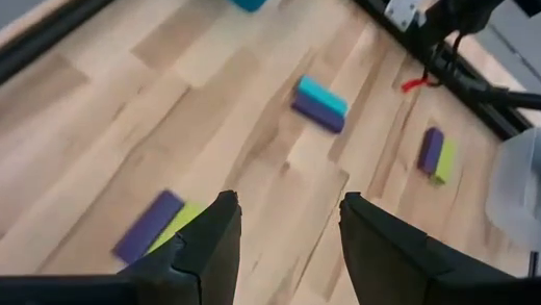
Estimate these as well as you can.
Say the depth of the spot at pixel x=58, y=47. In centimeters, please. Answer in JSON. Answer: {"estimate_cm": 33.6}
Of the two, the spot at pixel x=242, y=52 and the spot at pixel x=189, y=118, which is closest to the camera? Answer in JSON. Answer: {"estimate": "spot at pixel x=189, y=118"}
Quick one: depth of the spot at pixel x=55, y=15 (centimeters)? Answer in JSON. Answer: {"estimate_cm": 32.8}
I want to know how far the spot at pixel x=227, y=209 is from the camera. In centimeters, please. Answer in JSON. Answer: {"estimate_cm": 9.1}
